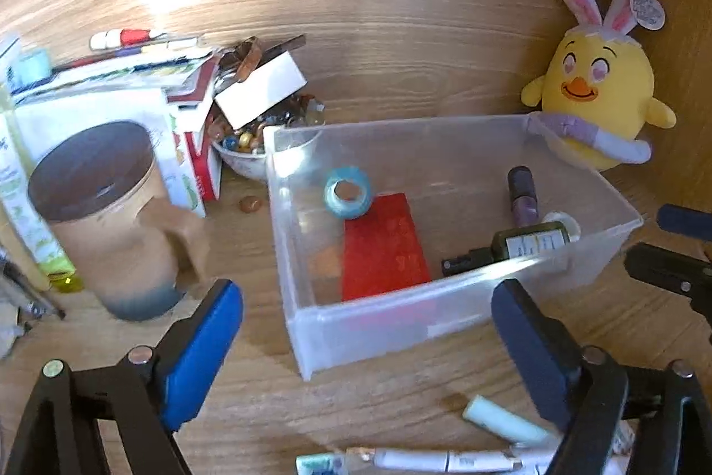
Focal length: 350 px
Would the centre of the photo get closer to the brown mug if the brown mug were nudged slightly leftward?
No

If the brown mug slid sideways at a constant speed, which way, right or left, would get it out of the photo sooner?
Left

If you were moving the yellow chick plush instead, would you move it left or right, as the camera sees it, to put it dead centre?
Left

Subtracting the camera distance of the brown mug from that of the blue tape roll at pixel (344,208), is the result negative or positive?
Positive

Leaving out the nearer of the brown mug and the blue tape roll to the camera, is the brown mug the one left?
No

If someone looks at a mirrored copy of this photo, which side, left or right, should they search for the yellow chick plush?
Left

